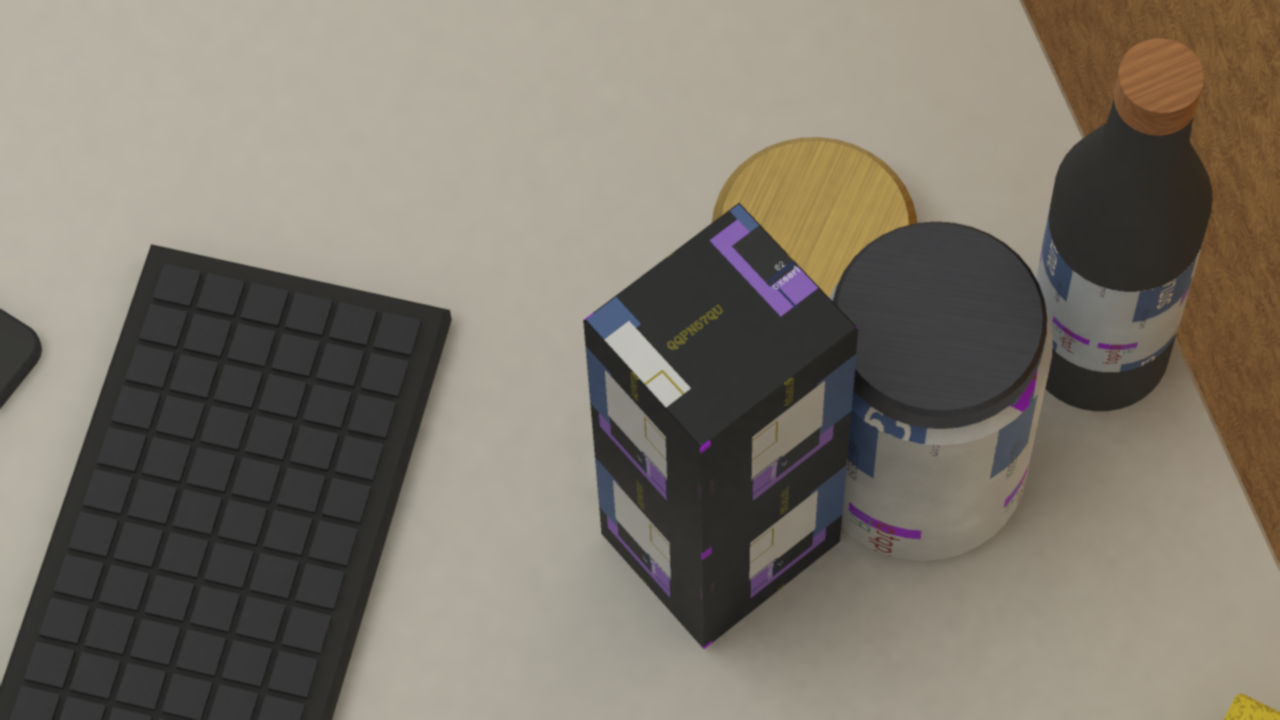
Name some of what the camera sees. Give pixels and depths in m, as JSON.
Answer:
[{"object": "box", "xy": [721, 422], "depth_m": 1.215}]

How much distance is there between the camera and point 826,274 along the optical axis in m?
1.429

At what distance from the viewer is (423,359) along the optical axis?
1.441 meters

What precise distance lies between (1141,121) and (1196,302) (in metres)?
0.595

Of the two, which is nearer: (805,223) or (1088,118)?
(805,223)

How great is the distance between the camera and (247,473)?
1.418 m

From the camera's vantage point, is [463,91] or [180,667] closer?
[180,667]

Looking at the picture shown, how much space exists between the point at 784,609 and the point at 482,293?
18.8cm

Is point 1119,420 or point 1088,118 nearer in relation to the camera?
point 1119,420

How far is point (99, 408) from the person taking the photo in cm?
143.5

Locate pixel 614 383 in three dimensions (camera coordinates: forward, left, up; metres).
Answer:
(1.253, 0.009, -0.008)

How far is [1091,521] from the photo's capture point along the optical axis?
1420mm

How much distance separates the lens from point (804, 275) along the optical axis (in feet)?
4.061

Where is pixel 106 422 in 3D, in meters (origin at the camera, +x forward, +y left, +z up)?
(1.432, 0.218, -0.026)

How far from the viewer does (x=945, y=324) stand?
1.297 m

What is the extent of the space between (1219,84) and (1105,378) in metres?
0.309

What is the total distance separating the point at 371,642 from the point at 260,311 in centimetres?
14.8

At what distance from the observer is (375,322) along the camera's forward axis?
4.751 feet
